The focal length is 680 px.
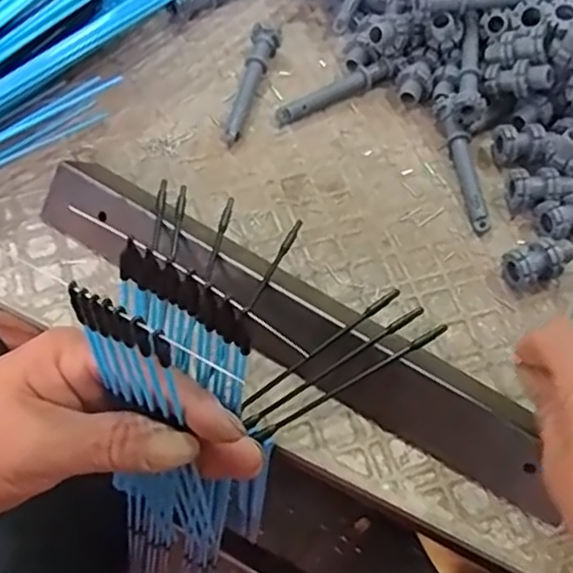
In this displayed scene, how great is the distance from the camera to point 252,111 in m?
0.442

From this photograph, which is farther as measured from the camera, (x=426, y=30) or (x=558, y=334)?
(x=426, y=30)

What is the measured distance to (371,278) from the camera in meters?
0.379

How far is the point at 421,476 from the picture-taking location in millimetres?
323

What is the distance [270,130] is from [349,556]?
0.826 metres

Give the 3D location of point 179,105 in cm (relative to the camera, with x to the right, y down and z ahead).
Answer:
(-6.9, -11.7, 44.2)

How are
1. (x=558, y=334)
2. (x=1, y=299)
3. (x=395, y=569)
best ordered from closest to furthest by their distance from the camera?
(x=558, y=334)
(x=1, y=299)
(x=395, y=569)

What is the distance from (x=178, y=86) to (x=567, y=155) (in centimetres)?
25.0

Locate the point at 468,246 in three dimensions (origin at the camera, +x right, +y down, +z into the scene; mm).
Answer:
(107, -24, 395)

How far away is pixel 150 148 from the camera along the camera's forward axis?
1.389ft

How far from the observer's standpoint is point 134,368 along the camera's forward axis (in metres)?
0.250

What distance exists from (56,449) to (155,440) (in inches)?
1.38

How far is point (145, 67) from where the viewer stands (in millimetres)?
460

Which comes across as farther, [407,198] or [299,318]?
[407,198]

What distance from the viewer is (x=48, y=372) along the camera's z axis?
25.3cm

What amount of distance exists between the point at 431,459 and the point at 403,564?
0.800 metres

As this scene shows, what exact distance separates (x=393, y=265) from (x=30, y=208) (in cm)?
21.1

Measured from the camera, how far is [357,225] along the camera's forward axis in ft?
1.308

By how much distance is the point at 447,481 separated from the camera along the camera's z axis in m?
0.323

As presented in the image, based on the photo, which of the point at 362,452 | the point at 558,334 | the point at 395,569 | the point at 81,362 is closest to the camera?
the point at 81,362

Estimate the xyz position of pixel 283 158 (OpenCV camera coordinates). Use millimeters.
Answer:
(-2, -79, 422)

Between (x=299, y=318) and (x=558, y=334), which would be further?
(x=299, y=318)

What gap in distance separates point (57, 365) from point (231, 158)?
0.672 ft
